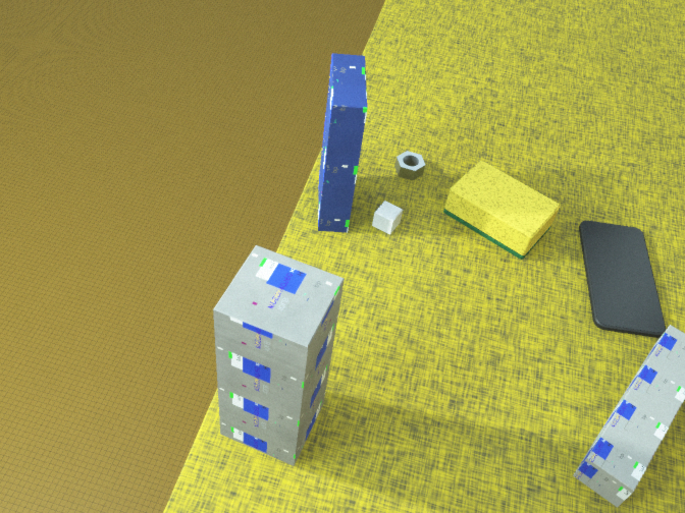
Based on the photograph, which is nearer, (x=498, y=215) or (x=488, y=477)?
(x=488, y=477)

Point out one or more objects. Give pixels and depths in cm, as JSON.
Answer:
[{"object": "phone", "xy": [621, 279], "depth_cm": 80.8}, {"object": "cube", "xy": [387, 217], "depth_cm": 81.2}, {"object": "box", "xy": [274, 351], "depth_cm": 50.9}]

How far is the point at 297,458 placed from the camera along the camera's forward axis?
2.082 feet

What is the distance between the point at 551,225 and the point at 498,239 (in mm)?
84

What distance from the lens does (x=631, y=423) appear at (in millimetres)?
654

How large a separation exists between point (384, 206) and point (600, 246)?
0.256 m

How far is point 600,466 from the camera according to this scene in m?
0.623

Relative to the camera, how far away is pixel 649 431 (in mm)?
651

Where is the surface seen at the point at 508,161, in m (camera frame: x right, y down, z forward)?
(0.214, -0.124, 0.934)

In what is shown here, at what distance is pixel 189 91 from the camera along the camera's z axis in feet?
7.765

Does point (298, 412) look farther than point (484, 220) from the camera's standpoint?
No

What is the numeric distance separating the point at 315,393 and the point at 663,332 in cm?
39.9

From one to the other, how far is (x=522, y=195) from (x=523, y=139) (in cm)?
16.1

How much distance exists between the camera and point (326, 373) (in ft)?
2.035

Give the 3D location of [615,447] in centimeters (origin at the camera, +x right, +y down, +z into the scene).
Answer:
(24.0, 16.8, 63.7)

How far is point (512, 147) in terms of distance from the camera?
3.128ft

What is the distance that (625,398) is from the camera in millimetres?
671
